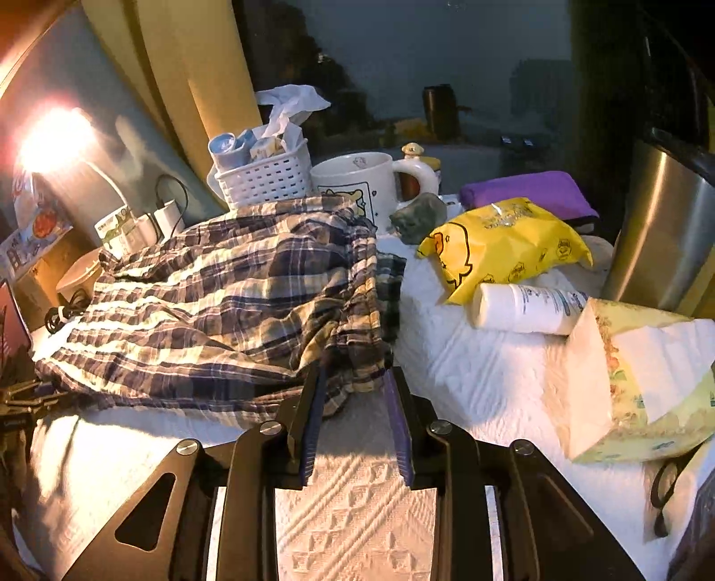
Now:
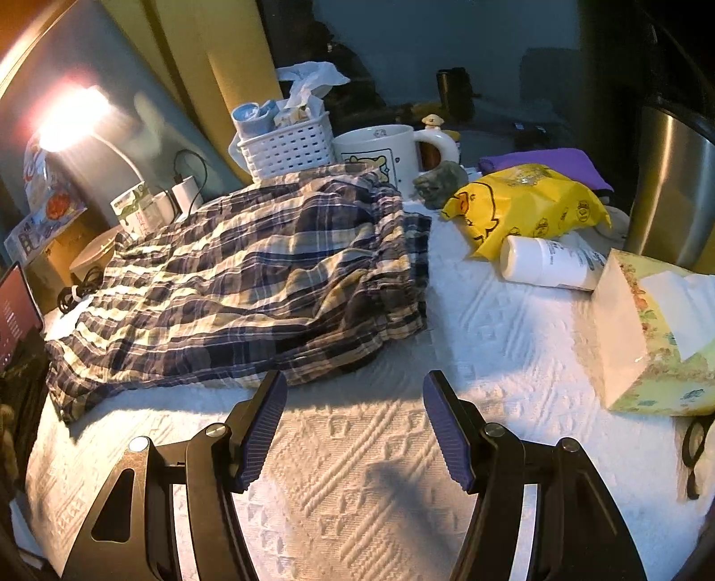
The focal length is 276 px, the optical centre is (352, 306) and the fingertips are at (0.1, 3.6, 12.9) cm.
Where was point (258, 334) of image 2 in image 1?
[238, 373]
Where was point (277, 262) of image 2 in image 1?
[252, 306]
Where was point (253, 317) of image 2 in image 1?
[236, 355]
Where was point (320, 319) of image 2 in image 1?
[297, 372]
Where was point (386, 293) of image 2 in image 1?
[354, 350]
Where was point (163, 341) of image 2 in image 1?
[153, 362]
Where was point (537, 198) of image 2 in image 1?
[514, 242]
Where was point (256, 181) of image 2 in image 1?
[233, 210]
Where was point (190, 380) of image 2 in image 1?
[173, 405]
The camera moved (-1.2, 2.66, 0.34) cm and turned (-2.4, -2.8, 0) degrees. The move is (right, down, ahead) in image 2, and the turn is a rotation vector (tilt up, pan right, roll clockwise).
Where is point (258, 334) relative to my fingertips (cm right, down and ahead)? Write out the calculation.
Match in image 1: (238, 373)
Lens distortion: too large to triangulate
Depth by eye ≈ 15.5 cm
Right of the camera ≈ -5.6 cm
Down from the camera ≈ 1.6 cm
From the fingertips = (right, down, depth) − fingertips = (-5.6, 1.6, 15.5) − (0.1, 3.6, 12.9) = (-5.7, -2.0, 2.6) cm
Is that point where the fingertips would close? no
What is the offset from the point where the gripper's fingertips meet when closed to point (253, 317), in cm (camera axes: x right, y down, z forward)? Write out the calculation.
Match in image 1: (236, 355)
Lens distortion: too large to triangulate
Depth by eye ≈ 17.1 cm
Right of the camera ≈ -6.5 cm
Down from the camera ≈ 0.7 cm
From the fingertips = (right, down, depth) − fingertips = (-6.5, 0.7, 17.1) − (0.1, 3.6, 12.9) = (-6.6, -2.9, 4.2) cm
Is that point where the fingertips would close? no
